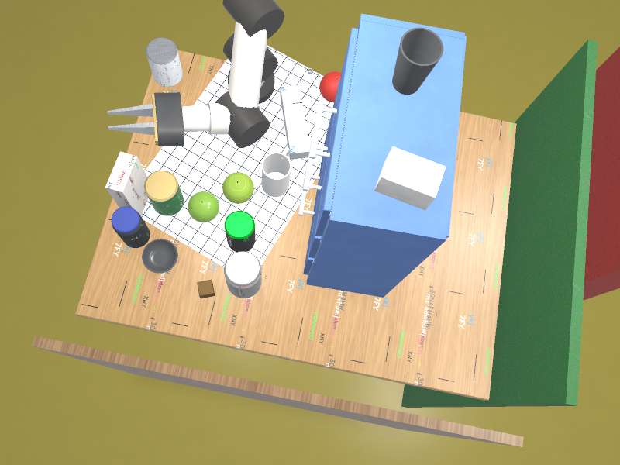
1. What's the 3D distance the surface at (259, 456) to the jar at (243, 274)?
1.09 metres.
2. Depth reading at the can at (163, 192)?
1.29 metres.
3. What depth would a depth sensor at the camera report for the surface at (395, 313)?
1.37 metres.
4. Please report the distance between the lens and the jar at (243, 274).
1.22 metres.
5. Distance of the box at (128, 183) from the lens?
1.23 metres.
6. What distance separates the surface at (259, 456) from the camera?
2.06 metres.
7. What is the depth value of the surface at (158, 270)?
1.34 metres.
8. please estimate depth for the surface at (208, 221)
1.36 metres.
